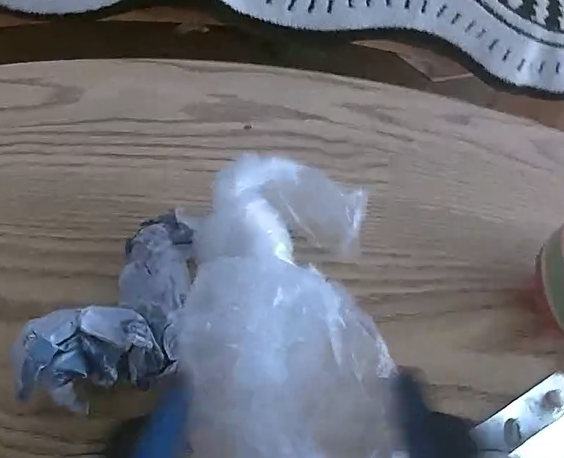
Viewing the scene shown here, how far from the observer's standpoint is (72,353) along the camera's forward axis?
110 mm

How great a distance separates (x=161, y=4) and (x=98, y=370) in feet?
2.230

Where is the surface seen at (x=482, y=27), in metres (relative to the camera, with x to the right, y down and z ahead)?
(0.349, -0.363, 0.669)

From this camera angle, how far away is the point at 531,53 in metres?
0.684

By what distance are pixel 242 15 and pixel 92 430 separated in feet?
2.216

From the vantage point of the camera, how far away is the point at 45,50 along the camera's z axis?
2.306ft

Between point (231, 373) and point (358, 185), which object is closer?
point (231, 373)

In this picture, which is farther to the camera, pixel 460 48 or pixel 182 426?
pixel 460 48

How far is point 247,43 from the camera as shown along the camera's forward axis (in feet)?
2.352

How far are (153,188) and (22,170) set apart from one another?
0.234ft

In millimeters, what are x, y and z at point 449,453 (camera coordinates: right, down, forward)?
(32, 43, 73)

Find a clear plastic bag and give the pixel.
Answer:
(284, 378)

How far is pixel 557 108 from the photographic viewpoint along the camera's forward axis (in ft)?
2.585

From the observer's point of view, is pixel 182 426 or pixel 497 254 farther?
pixel 497 254

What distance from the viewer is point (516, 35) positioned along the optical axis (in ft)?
2.187

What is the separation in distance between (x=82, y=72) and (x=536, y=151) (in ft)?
1.033

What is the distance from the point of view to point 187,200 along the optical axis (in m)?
0.195

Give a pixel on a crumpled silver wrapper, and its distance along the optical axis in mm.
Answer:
(111, 334), 114 mm

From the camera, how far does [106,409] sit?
130mm

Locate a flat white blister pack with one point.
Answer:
(560, 421)
